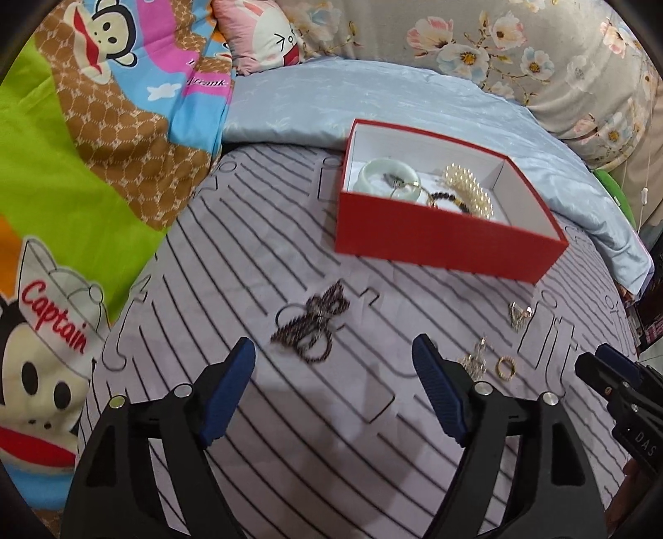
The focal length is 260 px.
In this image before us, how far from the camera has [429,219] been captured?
0.588ft

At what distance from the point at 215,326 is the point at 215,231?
10.1 cm

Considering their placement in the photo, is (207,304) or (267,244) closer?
(207,304)

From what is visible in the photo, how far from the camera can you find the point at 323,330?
0.179 m

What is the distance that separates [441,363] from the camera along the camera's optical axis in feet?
0.291

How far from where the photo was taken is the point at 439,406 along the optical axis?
0.080 metres

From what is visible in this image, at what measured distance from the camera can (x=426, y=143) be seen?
0.296 m

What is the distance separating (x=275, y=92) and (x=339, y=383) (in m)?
0.538

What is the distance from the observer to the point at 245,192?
273 millimetres

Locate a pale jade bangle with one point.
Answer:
(387, 176)

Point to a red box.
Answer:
(439, 238)

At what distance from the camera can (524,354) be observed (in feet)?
0.553

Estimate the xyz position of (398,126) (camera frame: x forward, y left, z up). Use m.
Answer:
(0.287, -0.087, 0.185)

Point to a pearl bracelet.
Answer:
(468, 189)

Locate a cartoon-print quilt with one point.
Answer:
[83, 145]

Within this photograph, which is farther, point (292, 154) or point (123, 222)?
point (292, 154)

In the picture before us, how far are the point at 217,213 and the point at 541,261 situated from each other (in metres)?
0.337

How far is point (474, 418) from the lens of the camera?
0.061 m

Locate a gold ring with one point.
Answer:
(506, 366)

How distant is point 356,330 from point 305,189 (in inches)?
6.76

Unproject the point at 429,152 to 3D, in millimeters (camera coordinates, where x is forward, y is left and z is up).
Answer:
(304, -133, 159)

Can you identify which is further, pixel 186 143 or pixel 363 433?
pixel 186 143
